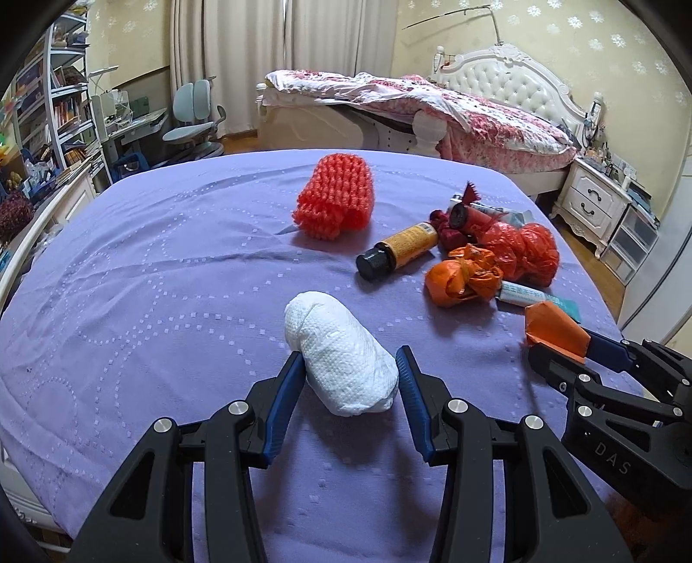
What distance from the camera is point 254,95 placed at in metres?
2.01

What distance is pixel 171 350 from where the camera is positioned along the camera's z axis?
0.14 metres

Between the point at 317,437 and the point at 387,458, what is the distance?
0.117 ft

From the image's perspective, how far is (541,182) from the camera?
117.1cm

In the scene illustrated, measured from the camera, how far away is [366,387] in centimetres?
9.8

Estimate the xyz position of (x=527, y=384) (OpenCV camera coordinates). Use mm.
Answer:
(112, 58, 131)

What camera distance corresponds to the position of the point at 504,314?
0.17 m

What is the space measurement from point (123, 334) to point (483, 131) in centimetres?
93.1

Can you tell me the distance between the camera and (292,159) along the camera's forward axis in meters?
0.34

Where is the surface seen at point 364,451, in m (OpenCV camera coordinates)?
(0.008, 0.076, 0.111)

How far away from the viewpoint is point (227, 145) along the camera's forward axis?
7.021 feet

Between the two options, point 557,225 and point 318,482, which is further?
point 557,225

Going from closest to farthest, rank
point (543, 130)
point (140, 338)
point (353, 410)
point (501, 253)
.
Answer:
point (353, 410), point (140, 338), point (501, 253), point (543, 130)

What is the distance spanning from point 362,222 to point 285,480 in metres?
0.18

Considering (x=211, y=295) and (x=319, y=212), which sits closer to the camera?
(x=211, y=295)

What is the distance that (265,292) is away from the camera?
175 millimetres

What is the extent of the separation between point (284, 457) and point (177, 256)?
7.28 inches
